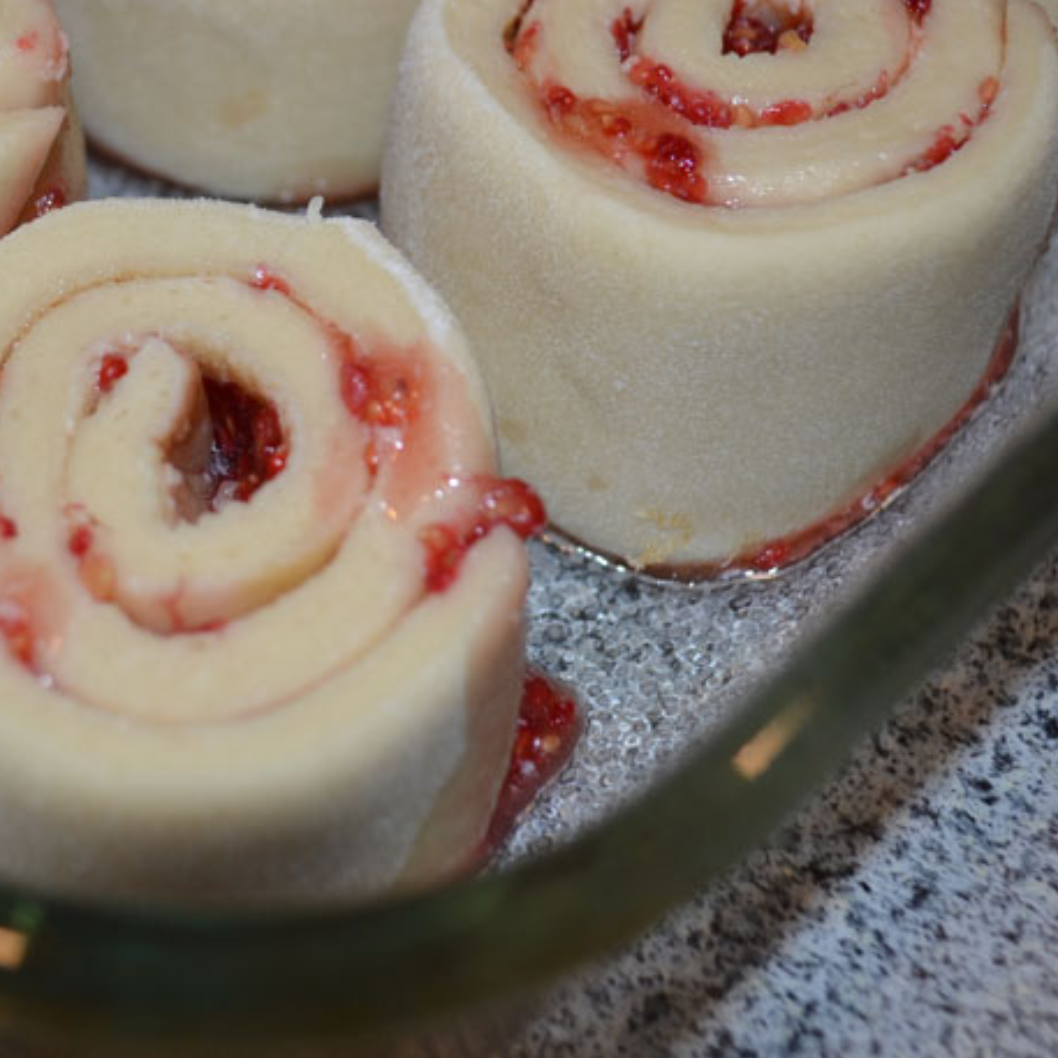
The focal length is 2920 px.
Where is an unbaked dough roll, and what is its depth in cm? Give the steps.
Location: (181, 566)
Opposite edges: (28, 228), (336, 894)
Span in the image = sqrt((336 - 28)**2 + (894 - 228)**2) = 734 px
True span ~ 5.4 cm
Distance from the camera = focal length * true span / span in the image = 2920 * 5.4 / 734 = 21.5 cm
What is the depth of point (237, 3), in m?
0.273
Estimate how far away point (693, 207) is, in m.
0.239
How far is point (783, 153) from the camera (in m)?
0.243
